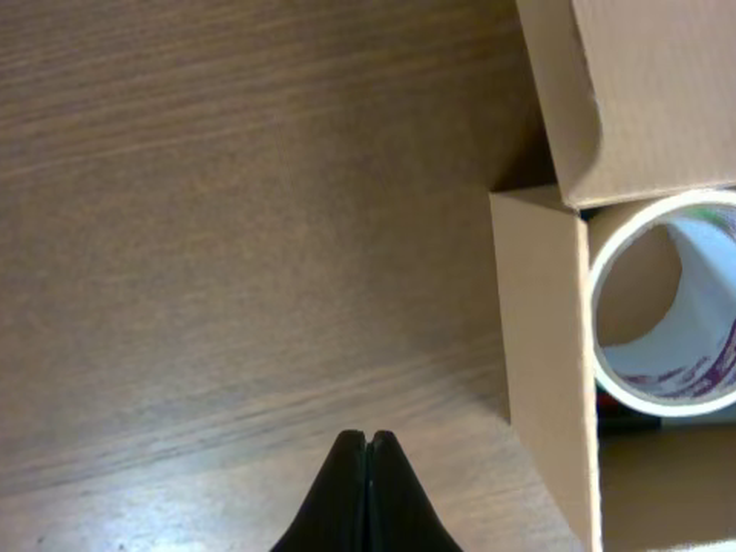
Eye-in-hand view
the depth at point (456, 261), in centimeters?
That's 26.0cm.
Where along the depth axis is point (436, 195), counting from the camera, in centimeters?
I'd estimate 25.2cm.
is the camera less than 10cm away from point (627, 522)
Nope
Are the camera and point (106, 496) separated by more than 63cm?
Nope
